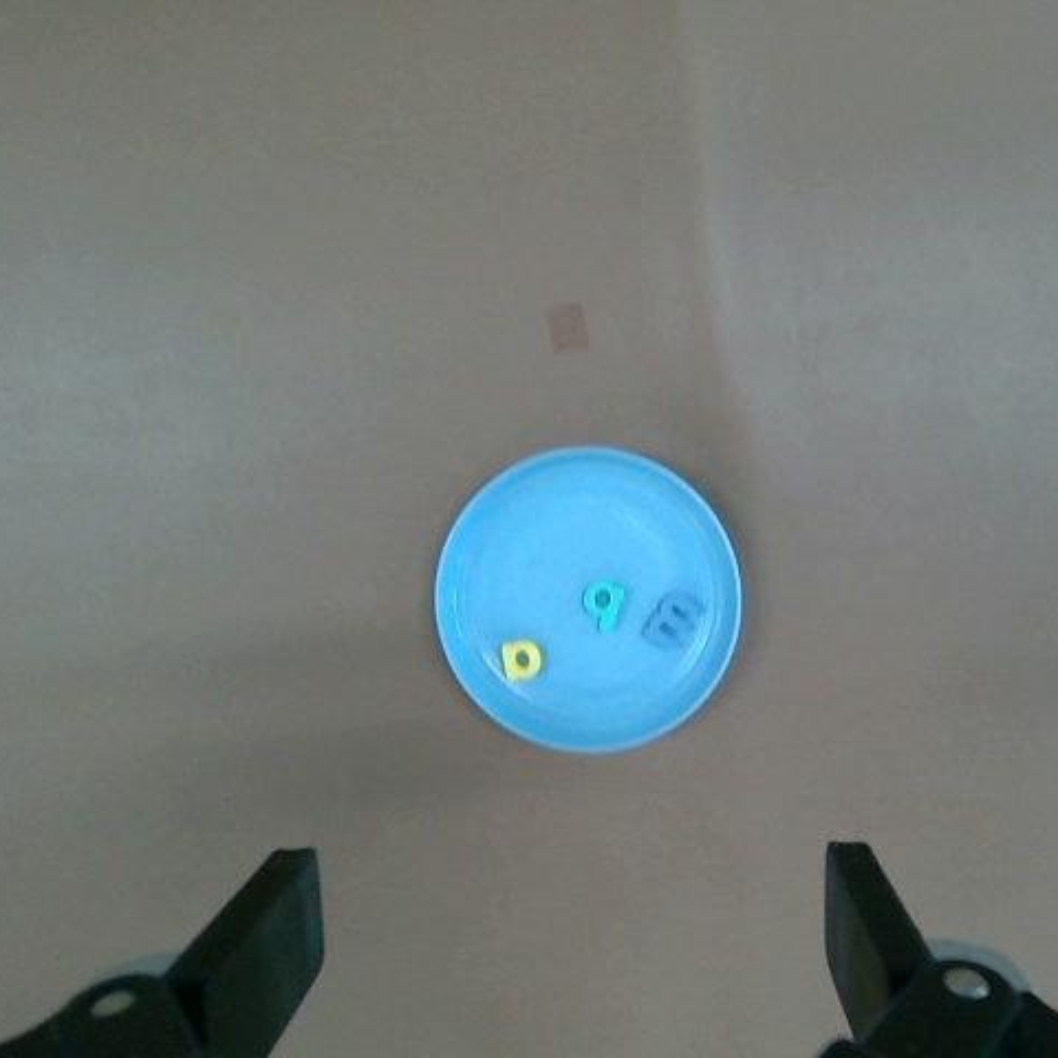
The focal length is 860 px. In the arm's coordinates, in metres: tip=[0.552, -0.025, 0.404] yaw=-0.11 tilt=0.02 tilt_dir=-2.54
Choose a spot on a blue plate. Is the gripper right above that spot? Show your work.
Blue plate: pixel (587, 571)
Spot straight below the gripper: (625, 570)
Offset right in the image ≈ -0.025 m
Offset up in the image ≈ -0.001 m
Image right, in the arm's axes = (cos(yaw), sin(yaw)) = (cos(-0.11), sin(-0.11)) = (0.994, -0.110)
Image up, in the arm's axes = (-sin(yaw), cos(yaw)) = (0.110, 0.994)
Move = offset right · image right + offset up · image up = -0.025 · (0.994, -0.110) + (-0.001) · (0.110, 0.994) = (-0.025, 0.002) m
New position = tip + move = (0.552, -0.025) + (-0.025, 0.002) = (0.527, -0.023) m
Distance to move = √((-0.025)² + 0.002²) = 0.025 m
Lined up (within 0.02 m)? 0.025 ≥ 0.02, so no
